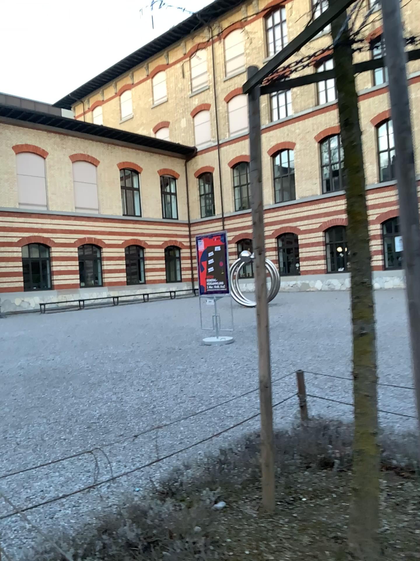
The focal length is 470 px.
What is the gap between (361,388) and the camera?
220cm

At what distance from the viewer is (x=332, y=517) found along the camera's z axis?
2.60 metres

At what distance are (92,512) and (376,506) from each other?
5.41ft

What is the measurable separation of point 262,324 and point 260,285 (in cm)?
25

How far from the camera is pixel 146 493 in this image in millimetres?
2865

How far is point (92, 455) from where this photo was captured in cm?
408

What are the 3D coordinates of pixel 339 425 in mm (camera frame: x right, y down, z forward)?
(988, 1143, 3535)

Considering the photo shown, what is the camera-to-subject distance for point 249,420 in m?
4.20

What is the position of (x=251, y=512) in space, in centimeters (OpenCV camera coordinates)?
(24, 134, 262)

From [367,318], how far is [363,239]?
14.0 inches

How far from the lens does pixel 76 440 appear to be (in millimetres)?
4430

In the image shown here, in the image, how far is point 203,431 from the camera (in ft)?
14.6

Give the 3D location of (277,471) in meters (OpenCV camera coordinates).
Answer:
(0.47, 1.33, 3.15)

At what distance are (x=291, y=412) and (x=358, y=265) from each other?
7.96 feet

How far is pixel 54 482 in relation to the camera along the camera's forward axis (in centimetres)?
351

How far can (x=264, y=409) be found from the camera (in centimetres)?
274
